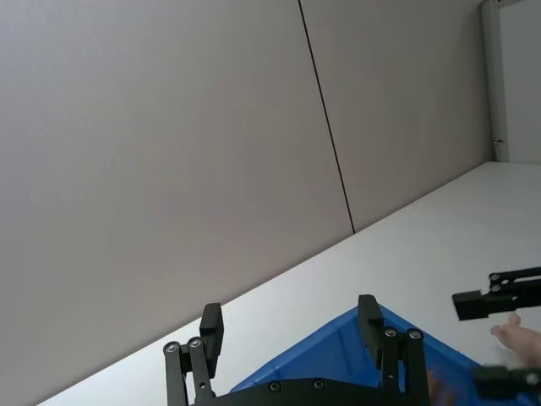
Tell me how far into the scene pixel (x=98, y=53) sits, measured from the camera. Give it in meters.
0.422 m
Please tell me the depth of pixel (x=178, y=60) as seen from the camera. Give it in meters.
0.466 m
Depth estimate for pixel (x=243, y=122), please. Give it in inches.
20.5 in
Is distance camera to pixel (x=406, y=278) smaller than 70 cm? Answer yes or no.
yes
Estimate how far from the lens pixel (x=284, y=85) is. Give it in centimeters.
54.3 cm
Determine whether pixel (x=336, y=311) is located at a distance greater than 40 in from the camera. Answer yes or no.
no
